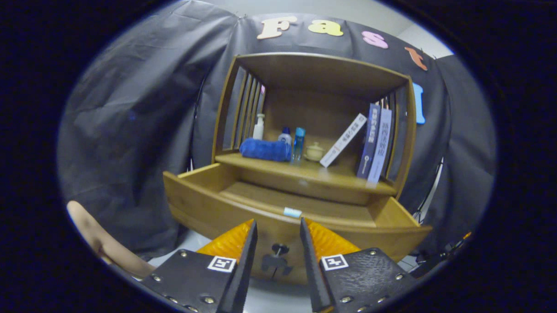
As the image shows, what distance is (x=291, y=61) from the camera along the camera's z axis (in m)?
0.39

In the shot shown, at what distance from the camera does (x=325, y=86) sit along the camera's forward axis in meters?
0.56

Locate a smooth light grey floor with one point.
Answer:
(277,303)

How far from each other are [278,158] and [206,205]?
33.1 cm

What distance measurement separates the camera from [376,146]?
37.1 centimetres

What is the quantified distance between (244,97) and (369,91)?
1.659 ft

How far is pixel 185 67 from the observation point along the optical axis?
0.53 meters

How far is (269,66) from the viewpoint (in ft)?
1.45

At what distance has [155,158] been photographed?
0.54 metres

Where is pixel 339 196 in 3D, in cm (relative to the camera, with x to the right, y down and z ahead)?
(20.3, 15.3, 45.7)

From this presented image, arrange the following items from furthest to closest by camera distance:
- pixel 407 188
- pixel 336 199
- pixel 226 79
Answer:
pixel 407 188
pixel 336 199
pixel 226 79

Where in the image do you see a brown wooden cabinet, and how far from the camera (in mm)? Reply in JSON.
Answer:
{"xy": [323, 74], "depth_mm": 438}

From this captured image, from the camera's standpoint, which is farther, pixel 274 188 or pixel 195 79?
pixel 195 79

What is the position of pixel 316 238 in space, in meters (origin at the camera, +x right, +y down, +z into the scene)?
(0.030, 0.073, 0.098)

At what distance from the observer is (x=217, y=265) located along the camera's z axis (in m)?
0.06

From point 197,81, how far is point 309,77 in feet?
1.97

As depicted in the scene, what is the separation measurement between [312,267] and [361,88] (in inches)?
25.09

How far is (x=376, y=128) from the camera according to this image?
38.6cm

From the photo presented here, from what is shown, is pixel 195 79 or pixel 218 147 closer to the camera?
pixel 218 147
